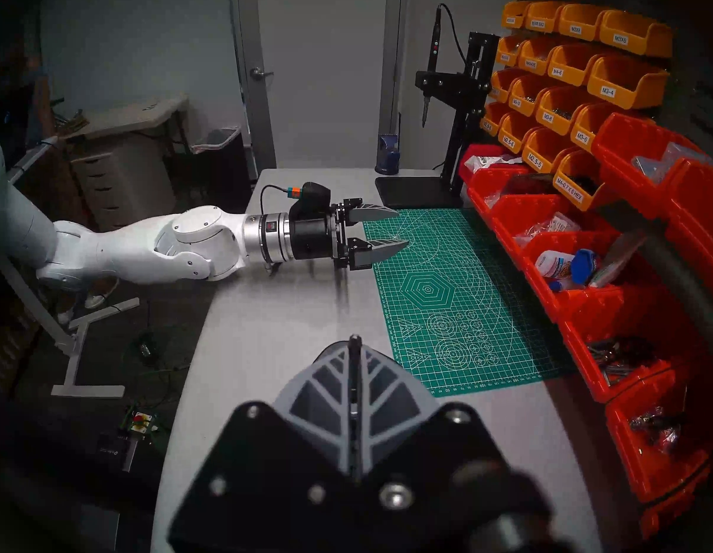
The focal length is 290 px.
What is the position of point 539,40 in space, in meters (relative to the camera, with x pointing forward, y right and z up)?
(0.438, 0.345, 0.445)

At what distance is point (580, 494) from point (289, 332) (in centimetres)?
42.5

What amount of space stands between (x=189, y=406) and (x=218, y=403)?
0.038m

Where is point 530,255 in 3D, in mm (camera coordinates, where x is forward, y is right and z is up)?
(364, 230, 28)

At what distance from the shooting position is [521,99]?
0.488 meters

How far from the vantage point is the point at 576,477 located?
0.274 m

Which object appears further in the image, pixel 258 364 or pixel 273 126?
pixel 273 126

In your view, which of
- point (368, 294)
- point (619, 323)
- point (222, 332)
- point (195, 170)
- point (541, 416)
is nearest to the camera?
point (619, 323)

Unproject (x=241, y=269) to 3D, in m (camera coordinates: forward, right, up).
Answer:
(0.508, -0.207, 0.012)

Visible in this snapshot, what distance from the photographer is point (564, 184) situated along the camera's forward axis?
0.404m

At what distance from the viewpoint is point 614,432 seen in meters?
0.216

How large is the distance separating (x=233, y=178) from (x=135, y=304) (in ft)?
3.677

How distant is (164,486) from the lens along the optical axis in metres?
0.258

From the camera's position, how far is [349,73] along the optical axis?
1.887m

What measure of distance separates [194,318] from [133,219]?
932mm

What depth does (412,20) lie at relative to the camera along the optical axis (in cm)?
154.8

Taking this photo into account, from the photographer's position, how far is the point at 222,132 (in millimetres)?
2025

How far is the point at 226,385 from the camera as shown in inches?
13.85

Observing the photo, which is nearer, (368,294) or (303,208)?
(303,208)

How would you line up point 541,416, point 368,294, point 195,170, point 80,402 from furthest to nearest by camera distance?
1. point 195,170
2. point 80,402
3. point 368,294
4. point 541,416

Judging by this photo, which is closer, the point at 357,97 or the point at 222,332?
the point at 222,332

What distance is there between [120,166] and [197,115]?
764mm

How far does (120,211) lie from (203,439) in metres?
2.108
